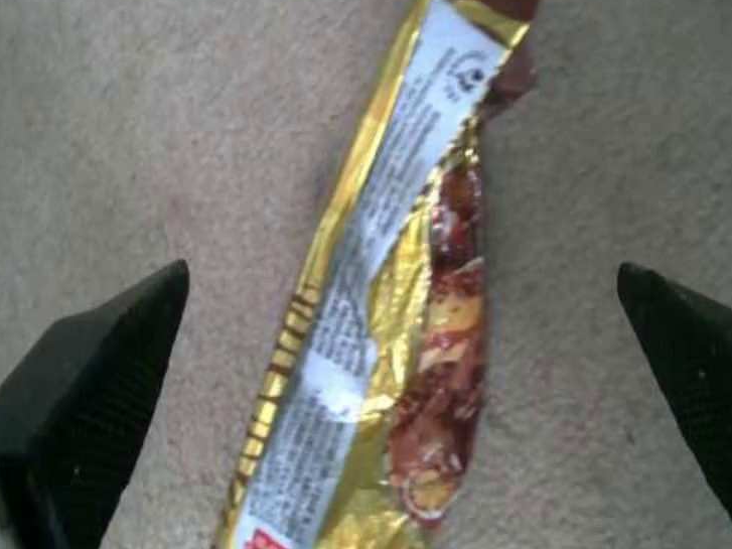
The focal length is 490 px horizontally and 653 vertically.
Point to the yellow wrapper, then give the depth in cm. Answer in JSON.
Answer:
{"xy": [381, 327], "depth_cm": 16.5}

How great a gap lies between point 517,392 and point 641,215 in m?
0.061

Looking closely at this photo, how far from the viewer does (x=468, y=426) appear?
0.167m

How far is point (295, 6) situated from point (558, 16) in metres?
0.098

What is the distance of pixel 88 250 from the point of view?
0.219 metres

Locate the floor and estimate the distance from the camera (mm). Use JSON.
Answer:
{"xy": [79, 107], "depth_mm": 221}

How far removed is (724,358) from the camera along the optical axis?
8.6 centimetres

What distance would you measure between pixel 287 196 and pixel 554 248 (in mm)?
100

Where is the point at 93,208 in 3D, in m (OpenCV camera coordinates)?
(-0.121, -0.022, 0.218)

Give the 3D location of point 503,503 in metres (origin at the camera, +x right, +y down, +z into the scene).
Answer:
(0.049, 0.060, 0.175)

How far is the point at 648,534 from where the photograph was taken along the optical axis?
0.163 metres

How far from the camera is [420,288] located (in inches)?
6.50

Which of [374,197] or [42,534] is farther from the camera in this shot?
[374,197]

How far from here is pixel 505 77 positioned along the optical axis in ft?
0.563

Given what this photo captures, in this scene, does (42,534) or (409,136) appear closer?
(42,534)

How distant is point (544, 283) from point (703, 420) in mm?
82

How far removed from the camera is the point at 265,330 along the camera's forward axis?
19.8 cm

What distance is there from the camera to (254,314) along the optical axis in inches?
7.83
